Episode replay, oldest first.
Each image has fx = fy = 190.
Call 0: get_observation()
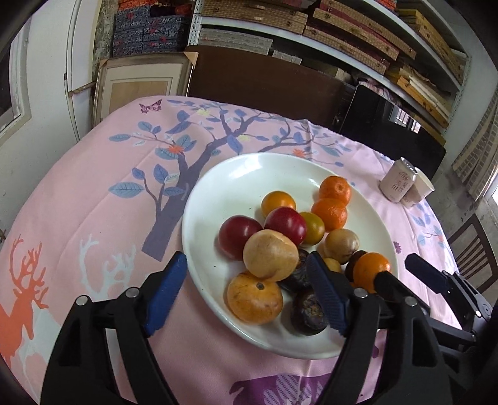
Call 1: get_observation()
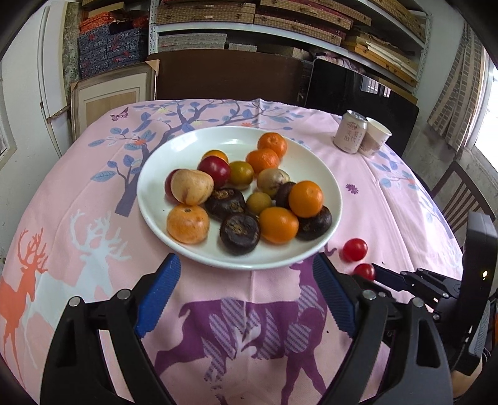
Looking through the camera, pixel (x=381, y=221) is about twenty-five centimetres away.
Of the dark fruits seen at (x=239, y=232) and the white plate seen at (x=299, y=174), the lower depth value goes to the dark fruits.
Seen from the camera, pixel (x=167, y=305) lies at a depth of fifteen centimetres.
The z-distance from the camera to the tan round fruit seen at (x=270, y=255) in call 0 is twelve centimetres.
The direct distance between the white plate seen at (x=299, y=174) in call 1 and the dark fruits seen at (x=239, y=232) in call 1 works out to sixteen centimetres.
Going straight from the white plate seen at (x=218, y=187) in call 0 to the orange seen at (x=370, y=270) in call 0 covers seventeen centimetres.
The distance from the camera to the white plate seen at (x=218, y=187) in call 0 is twenty-one centimetres.
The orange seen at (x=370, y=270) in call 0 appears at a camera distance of thirteen centimetres.
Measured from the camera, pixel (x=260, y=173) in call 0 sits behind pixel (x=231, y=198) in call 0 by three centimetres.
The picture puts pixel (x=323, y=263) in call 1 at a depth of ten centimetres.
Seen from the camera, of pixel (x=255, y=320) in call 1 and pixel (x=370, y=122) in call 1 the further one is pixel (x=370, y=122) in call 1.
